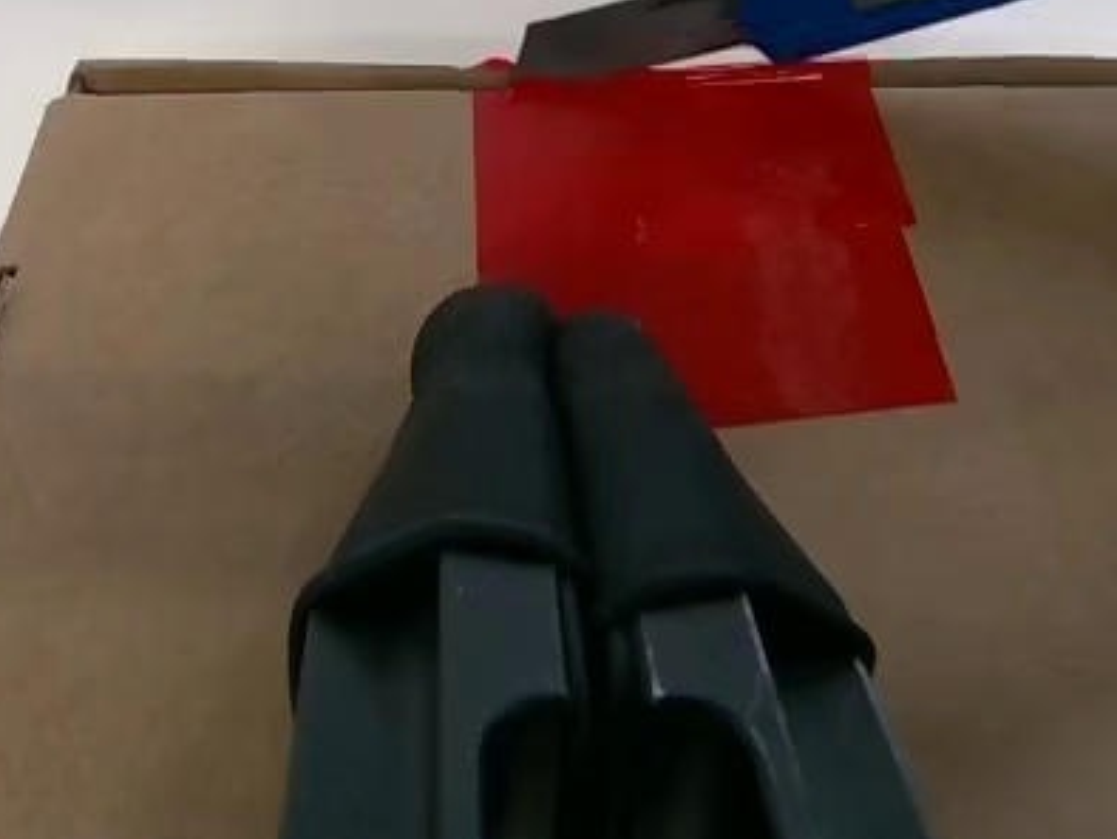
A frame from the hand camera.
in the picture, is the box located at (1098, 559) down or up relative to the red tape?
down

To bring the red tape to the box located at (1098, 559), should the robot move it toward the left or the right side of the image?
right

In terms of width, is the red tape smaller than 2.9 centimetres? (yes/no)
no

